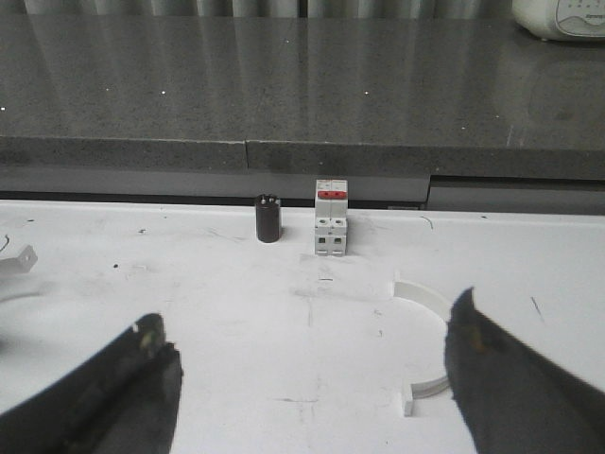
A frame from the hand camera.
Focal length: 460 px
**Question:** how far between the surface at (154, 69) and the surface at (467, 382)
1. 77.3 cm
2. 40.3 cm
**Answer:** 1

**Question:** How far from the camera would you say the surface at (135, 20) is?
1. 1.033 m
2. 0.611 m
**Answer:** 1

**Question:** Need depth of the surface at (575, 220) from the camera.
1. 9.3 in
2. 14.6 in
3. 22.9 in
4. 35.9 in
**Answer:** 3

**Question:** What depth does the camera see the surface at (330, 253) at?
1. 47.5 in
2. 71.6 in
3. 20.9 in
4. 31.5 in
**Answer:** 3

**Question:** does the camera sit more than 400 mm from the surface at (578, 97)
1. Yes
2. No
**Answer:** 1

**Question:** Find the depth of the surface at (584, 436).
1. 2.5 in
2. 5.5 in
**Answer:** 1

